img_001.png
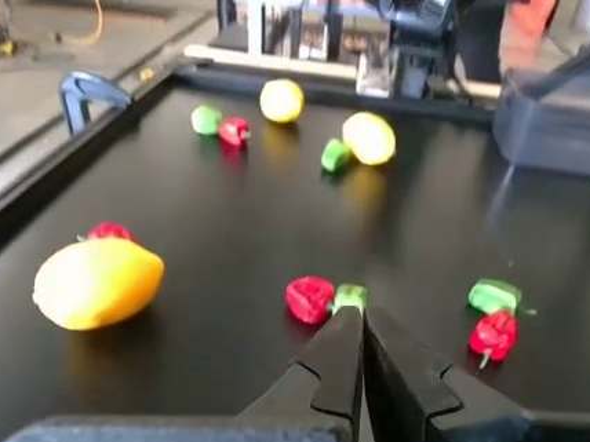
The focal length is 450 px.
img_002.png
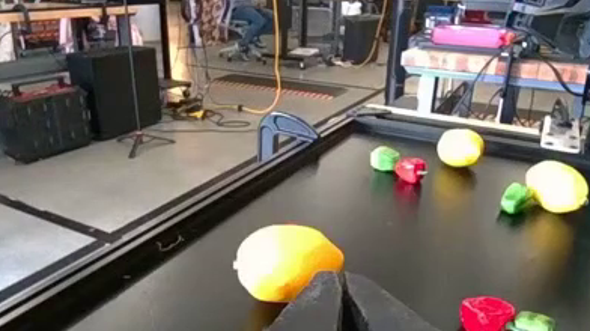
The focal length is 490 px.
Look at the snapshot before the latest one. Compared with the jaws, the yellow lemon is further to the left in the image.
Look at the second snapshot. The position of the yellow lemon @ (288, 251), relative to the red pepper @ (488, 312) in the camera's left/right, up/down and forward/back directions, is 13.6 centimeters to the left, 4.0 centimeters up and 1.5 centimeters forward.
